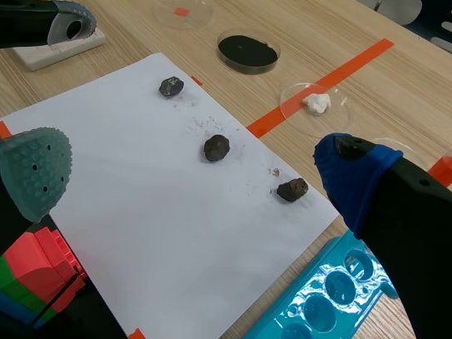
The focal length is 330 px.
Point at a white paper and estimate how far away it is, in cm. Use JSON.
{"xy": [181, 238], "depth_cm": 28.5}
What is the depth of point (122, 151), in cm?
33.3
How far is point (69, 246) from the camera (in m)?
0.27
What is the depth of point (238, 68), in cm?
43.1
